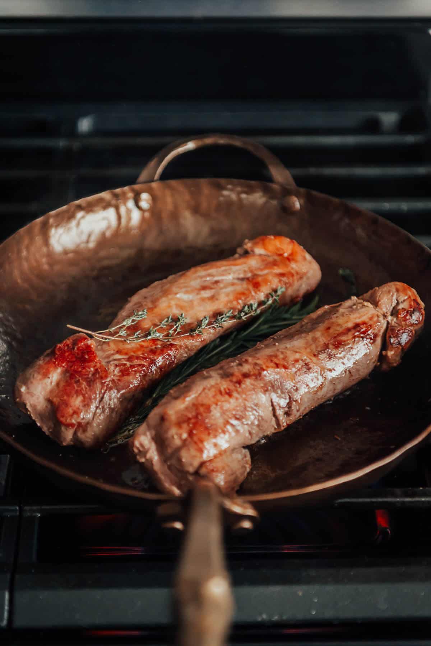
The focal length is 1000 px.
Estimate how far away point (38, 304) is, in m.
0.68
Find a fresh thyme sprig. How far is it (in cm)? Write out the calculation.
Position in the image: (180, 323)
Opposite edges: (67, 326), (276, 302)
Size in pixels = √((276 - 67)² + (326 - 302)²) = 210 px
Real size ≈ 13.3 cm
Depth = focal length · real size / size in pixels = 1000 · 13.3 / 210 = 63.3 cm
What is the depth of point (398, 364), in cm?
63.9
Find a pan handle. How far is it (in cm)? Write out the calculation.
Position in the image: (212, 141)
Opposite edges: (156, 155), (278, 159)
Size in pixels = √((278 - 156)² + (159 - 155)²) = 122 px
Real size ≈ 9.1 cm
Depth = focal length · real size / size in pixels = 1000 · 9.1 / 122 = 74.6 cm
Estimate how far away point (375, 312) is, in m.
0.62
